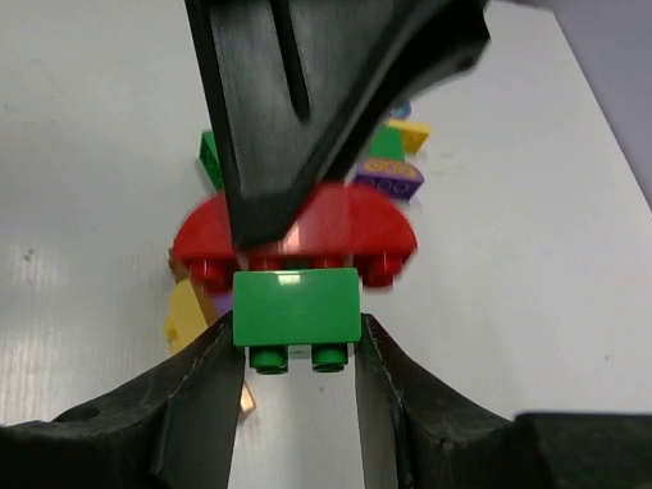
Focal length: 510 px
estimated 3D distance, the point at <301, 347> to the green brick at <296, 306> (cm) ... 1.1
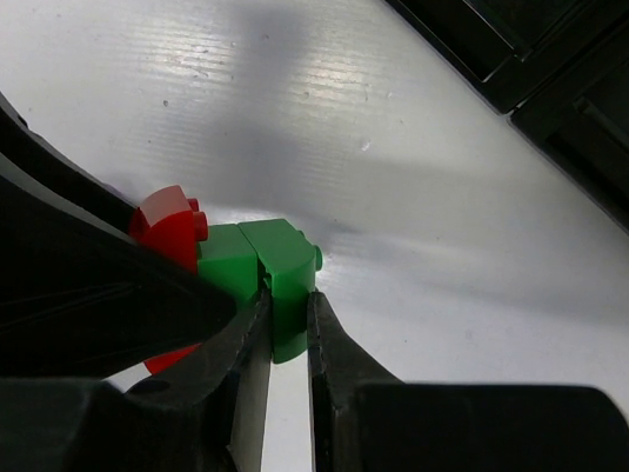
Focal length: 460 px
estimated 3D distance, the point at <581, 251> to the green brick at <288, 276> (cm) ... 15.2
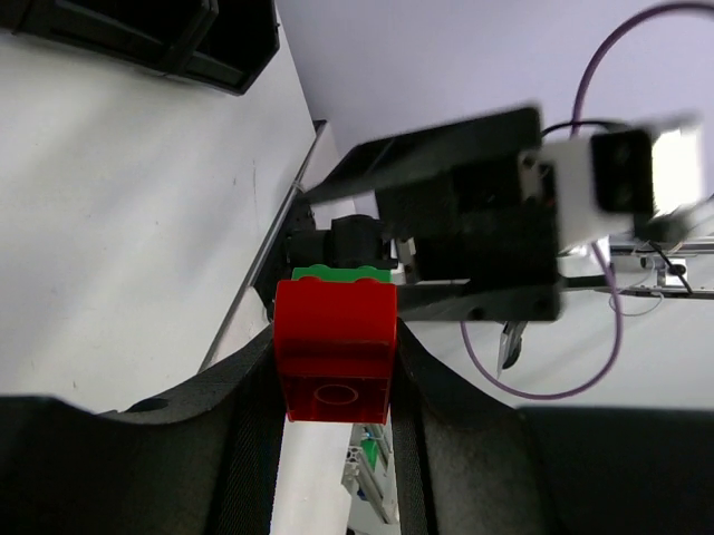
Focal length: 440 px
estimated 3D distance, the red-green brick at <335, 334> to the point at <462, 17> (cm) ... 64.7
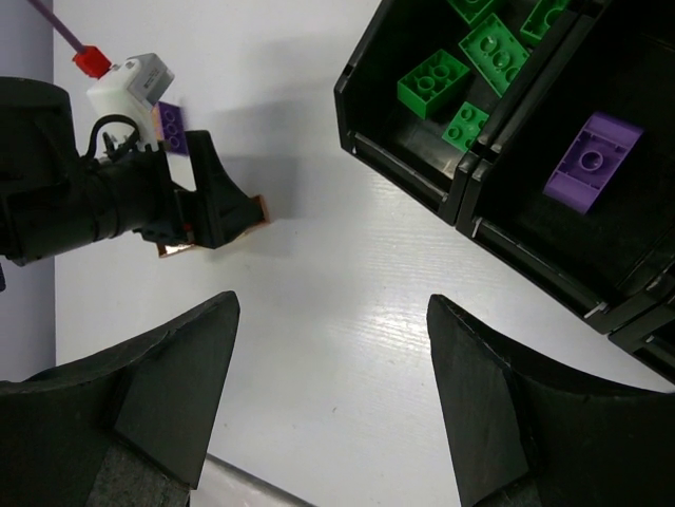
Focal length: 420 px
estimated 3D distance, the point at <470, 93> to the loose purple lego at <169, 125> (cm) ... 34.1
